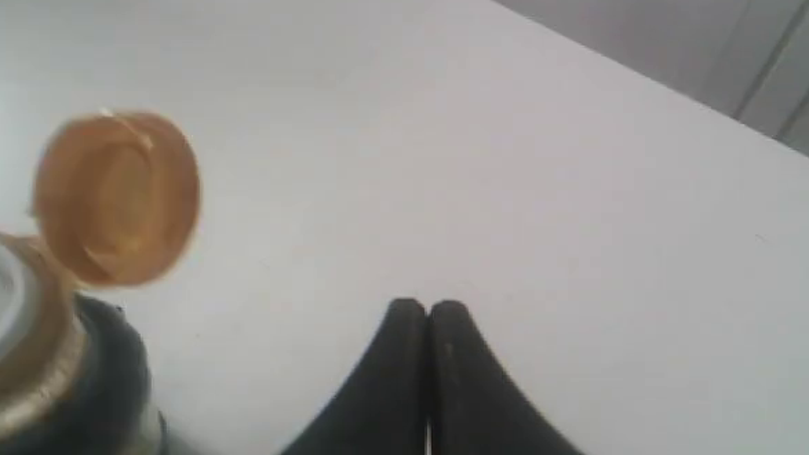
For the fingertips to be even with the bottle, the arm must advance 7.1 centimeters.
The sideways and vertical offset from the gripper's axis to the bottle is 10.6 centimeters left and 7.6 centimeters down.
